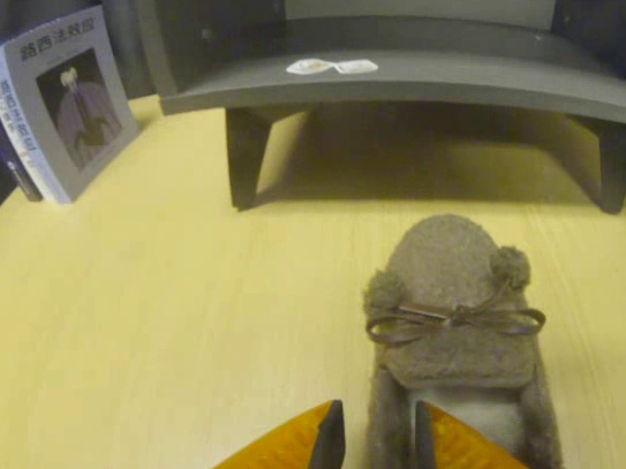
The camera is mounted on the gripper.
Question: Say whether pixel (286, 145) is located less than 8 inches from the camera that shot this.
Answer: Nope.

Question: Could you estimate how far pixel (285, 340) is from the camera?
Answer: 8.5 inches.

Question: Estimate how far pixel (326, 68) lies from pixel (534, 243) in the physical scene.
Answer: 7.9 inches.

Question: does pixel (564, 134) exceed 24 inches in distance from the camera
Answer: Nope.

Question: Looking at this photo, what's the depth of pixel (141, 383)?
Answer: 8.0 inches.

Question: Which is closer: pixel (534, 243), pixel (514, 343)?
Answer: Pixel (514, 343).

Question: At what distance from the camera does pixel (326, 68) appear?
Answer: 8.5 inches.

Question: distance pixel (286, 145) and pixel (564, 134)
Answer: 12.2 inches.

